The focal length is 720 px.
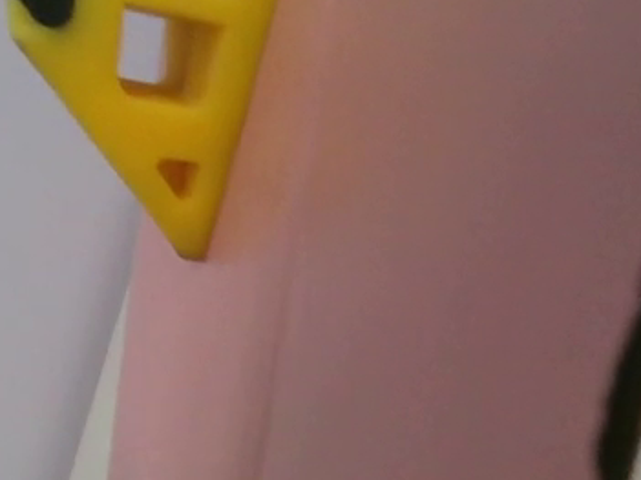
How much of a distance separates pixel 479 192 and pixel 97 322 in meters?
0.559

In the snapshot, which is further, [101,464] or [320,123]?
[101,464]

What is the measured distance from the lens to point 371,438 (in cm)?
6.3

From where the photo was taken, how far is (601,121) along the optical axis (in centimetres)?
6.2

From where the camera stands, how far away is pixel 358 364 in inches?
2.44

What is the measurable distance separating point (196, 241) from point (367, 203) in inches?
1.23

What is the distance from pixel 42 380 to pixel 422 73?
55.4 cm

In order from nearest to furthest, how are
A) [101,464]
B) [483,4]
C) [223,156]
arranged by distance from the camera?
[483,4], [223,156], [101,464]

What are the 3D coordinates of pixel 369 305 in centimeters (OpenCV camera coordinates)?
(0.4, 0.6, 6.1)

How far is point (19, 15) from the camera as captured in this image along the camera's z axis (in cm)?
6.6

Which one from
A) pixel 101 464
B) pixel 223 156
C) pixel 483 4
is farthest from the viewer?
pixel 101 464

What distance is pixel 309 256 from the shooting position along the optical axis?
6.1cm

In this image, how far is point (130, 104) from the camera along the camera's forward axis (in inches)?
2.86

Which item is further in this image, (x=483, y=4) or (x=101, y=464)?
(x=101, y=464)

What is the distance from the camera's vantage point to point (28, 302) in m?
0.539

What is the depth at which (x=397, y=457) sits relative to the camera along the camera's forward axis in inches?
2.52

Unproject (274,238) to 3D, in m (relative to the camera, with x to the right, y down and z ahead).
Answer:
(-0.004, 0.000, 0.064)

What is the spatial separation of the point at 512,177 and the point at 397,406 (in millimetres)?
22

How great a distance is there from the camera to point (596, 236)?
0.062m

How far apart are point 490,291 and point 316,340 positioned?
1.5 centimetres

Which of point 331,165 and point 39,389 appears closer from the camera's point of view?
point 331,165

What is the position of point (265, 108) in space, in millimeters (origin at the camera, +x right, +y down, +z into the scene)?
(-6, -13, 73)
